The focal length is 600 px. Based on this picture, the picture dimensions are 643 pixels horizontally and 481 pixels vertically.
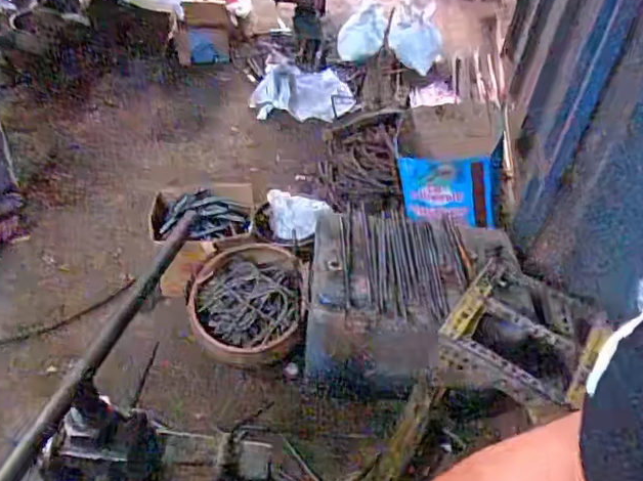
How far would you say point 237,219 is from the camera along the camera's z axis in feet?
5.796

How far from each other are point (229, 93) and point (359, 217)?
1.442m

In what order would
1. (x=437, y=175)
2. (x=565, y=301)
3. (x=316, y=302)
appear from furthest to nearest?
(x=437, y=175), (x=316, y=302), (x=565, y=301)

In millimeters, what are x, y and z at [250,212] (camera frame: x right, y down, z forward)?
(-226, -89, 1905)

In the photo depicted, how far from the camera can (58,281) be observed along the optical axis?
174.5 centimetres

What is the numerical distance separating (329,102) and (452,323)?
183.0 centimetres

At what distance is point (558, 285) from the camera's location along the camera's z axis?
1200 millimetres

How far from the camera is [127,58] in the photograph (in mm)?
2590

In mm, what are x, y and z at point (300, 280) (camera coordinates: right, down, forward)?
(-57, 108, 1624)

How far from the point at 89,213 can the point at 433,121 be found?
1.200 metres

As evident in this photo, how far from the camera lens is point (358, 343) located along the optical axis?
4.716 feet

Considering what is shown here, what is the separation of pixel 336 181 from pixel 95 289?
878 mm

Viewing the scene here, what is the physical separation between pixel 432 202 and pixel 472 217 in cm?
13.3

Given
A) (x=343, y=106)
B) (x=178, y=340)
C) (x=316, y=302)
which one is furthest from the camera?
(x=343, y=106)

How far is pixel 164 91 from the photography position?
2437 millimetres

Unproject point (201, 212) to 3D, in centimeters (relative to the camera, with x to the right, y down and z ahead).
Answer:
(-34.9, -8.2, 173.5)

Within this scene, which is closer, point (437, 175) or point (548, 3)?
point (437, 175)

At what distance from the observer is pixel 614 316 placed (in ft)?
3.740

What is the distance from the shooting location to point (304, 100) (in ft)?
8.887

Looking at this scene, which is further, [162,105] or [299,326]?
[162,105]

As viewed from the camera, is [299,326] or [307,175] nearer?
[299,326]

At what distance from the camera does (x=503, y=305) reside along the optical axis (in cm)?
112.9

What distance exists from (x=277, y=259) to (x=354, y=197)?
1.625ft
